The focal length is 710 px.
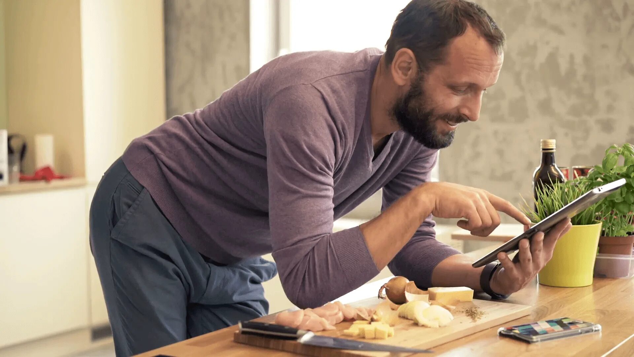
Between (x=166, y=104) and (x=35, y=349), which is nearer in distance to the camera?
(x=35, y=349)

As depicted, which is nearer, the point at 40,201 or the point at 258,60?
the point at 40,201

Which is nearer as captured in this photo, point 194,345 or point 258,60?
point 194,345

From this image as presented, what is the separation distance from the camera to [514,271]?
1.29 metres

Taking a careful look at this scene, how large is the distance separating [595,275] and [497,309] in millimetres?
521

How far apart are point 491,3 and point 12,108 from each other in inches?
104

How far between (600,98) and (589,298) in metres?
2.00

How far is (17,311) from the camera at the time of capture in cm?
335

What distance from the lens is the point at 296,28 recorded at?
4164 mm

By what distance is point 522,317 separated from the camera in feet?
3.95

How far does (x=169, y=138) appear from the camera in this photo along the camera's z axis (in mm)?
1561

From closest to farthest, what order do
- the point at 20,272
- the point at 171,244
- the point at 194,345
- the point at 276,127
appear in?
the point at 194,345 → the point at 276,127 → the point at 171,244 → the point at 20,272

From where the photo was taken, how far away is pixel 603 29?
10.2 feet

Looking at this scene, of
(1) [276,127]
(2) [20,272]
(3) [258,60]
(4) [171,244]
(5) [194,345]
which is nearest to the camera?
(5) [194,345]

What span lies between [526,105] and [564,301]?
2.08 meters

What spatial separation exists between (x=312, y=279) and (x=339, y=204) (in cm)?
45

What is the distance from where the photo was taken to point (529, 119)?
329cm

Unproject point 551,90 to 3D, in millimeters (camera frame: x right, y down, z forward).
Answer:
(1072, -400, 3246)

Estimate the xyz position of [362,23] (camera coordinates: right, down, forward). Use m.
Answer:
(0.25, -0.86, 3.96)

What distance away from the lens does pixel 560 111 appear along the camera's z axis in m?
3.23

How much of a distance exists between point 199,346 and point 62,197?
2.74 m

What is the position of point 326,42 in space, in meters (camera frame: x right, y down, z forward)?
(0.06, -0.78, 4.07)

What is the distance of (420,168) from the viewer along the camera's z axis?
164 centimetres
